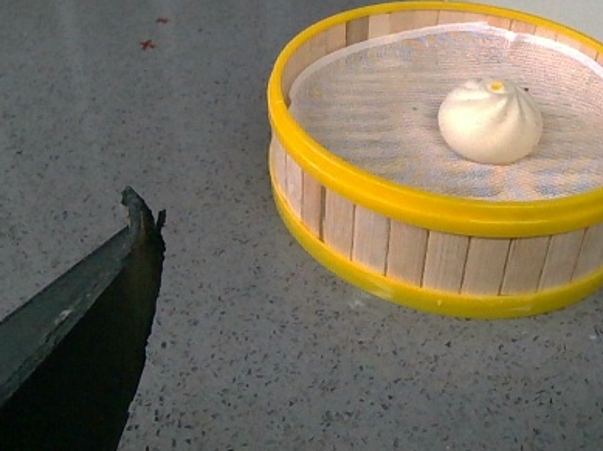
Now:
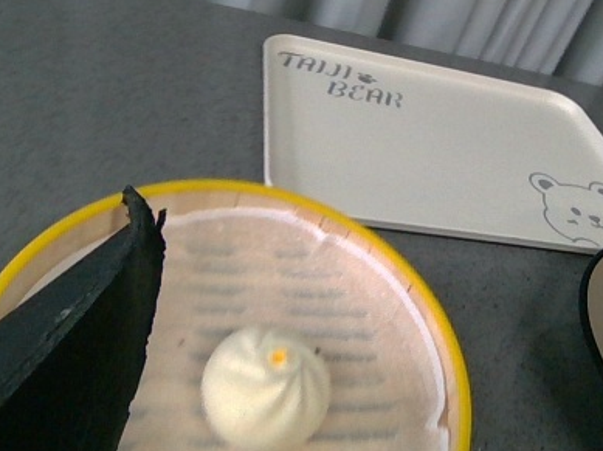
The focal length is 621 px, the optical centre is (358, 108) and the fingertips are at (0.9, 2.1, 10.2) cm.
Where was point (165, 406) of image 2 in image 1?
[413, 140]
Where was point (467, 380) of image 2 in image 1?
out of view
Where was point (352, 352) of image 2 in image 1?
[555, 111]
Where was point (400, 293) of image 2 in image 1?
[589, 64]
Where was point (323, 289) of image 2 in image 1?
[520, 75]
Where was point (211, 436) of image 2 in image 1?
[452, 152]
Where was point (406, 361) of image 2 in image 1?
out of view
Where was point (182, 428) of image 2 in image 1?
[429, 149]
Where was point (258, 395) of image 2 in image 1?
[485, 109]
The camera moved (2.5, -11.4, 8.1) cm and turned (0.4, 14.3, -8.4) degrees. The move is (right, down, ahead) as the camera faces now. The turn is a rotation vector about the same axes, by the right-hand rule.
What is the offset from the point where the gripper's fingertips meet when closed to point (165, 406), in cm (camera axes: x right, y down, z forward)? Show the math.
Same point in image 1: (413, 140)
Lens distortion: small
Corrected for the turn = (413, 140) rotated by (-0.4, -14.3, 8.4) degrees = (252, 141)
Shift in y = 141 - 406 = -265 px
Pixels from centre = 141 - 108 = 33 px
Depth = (focal length * move down - pixels from centre * move ahead) / shift = (621 * (-11.4) - 33 * 8.1) / (-265) = (-7079.4 - 267.3) / (-265) = -7346.7 / (-265) = 27.7 cm
Right of the camera = (x - centre x) * depth / focal length = (165 - 358) * 27.7 / 621 = -8.6 cm
Down from the camera = (y - centre y) * depth / focal length = (406 - 108) * 27.7 / 621 = 13.3 cm
Offset = (right, down, depth) - fingertips = (-8.6, 13.3, 27.7) - (0.9, 2.1, 10.2) = (-9.5, 11.2, 17.5) cm
Between the fingers? no
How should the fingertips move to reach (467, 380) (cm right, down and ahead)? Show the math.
Same point in image 1: out of view, so can't triangulate
Estimated depth ≈ 28.7 cm
Right of the camera = (x - centre x) * depth / focal length = (467 - 358) * 28.7 / 621 = 5.0 cm
Down from the camera = (y - centre y) * depth / focal length = (380 - 108) * 28.7 / 621 = 12.6 cm
Offset = (right, down, depth) - fingertips = (5.0, 12.6, 28.7) - (0.9, 2.1, 10.2) = (4.1, 10.5, 18.5) cm
Between the fingers? no
